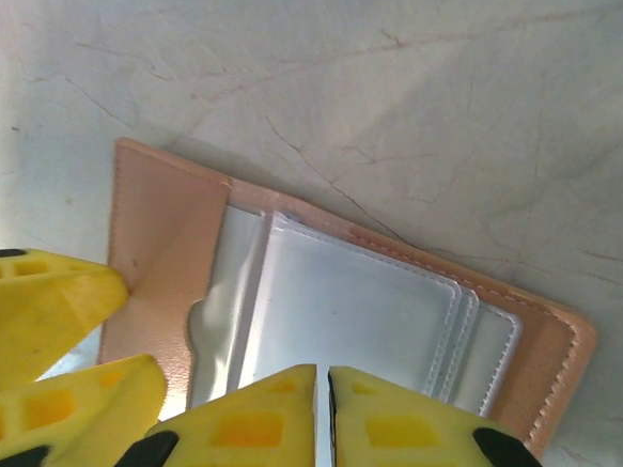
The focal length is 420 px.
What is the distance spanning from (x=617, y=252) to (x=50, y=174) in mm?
232

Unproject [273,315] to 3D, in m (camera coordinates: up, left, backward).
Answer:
(-0.026, 0.012, -0.135)

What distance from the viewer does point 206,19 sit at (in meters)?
0.14

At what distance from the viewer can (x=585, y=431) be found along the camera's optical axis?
0.09 m

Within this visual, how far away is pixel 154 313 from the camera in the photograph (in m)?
0.17

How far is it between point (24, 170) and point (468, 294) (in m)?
0.23

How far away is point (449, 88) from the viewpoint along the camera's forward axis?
0.10 metres

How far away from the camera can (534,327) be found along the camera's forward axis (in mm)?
92

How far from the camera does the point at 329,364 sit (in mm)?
125

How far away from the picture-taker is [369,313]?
11.6 cm

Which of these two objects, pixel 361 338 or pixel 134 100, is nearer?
pixel 361 338

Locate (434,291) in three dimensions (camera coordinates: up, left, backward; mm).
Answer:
(-15, -31, -105)

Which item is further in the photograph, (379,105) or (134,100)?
(134,100)

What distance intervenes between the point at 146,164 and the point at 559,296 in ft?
0.47

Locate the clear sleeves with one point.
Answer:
[354, 302]

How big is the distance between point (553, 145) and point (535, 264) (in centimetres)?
2.6

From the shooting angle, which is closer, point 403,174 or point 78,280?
point 403,174

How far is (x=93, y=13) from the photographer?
17.4 cm
